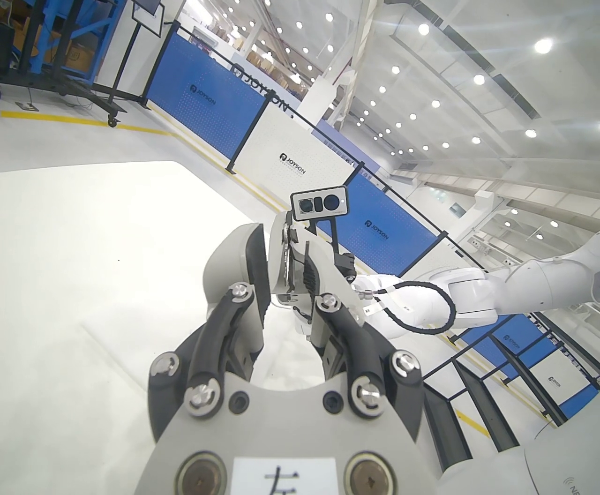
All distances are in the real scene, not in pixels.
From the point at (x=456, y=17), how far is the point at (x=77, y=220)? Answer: 5.07 m
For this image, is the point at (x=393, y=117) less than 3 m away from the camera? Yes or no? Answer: no
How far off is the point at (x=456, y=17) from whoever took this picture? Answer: 2.92 m
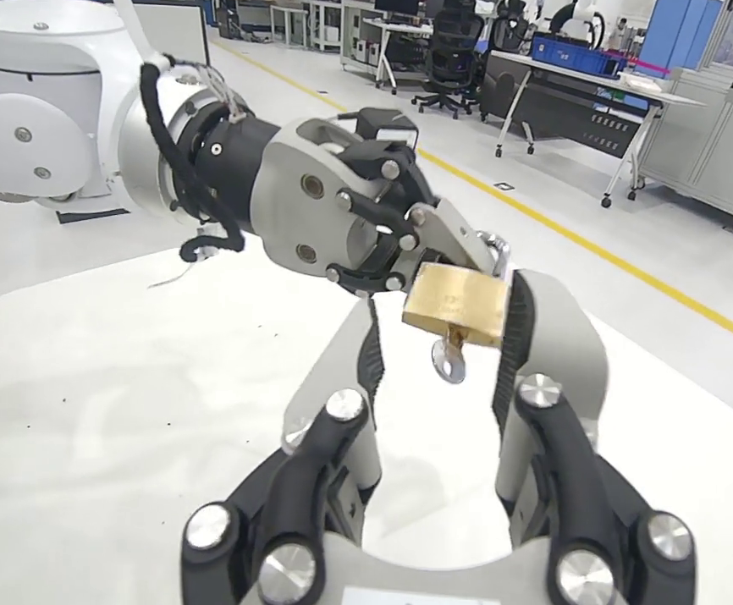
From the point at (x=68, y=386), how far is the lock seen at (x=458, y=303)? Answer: 0.39 m
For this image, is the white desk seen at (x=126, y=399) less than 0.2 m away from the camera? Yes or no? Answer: no
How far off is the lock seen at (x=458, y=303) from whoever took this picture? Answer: 0.18 m
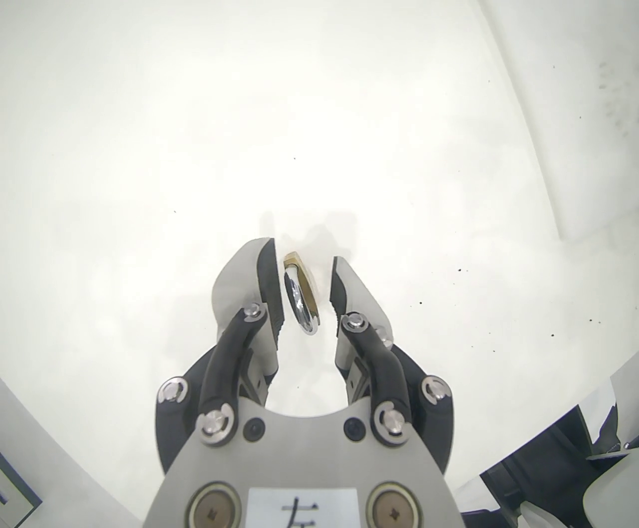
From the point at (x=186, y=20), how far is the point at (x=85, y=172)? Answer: 0.13 m
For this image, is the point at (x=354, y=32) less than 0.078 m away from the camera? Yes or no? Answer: no
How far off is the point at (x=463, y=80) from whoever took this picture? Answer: 0.16 m
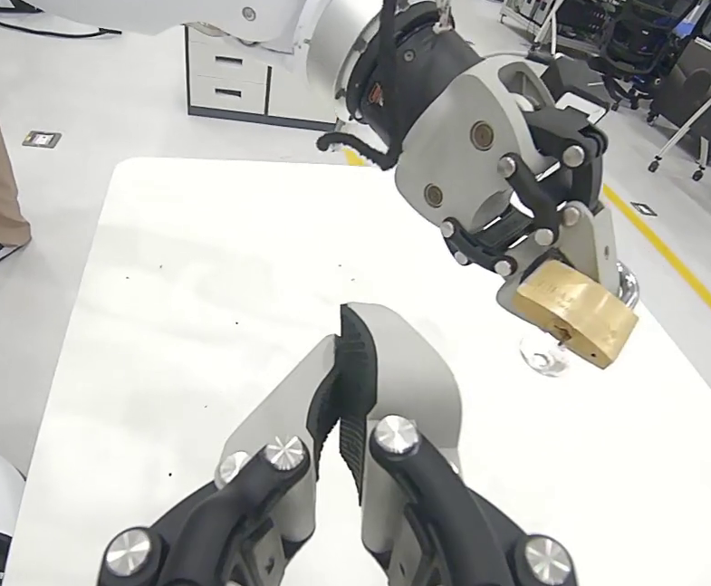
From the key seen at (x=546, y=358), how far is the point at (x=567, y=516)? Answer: 0.16 m
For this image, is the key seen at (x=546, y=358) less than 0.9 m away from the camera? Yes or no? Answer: yes
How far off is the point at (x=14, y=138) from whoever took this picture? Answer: 1.66 m
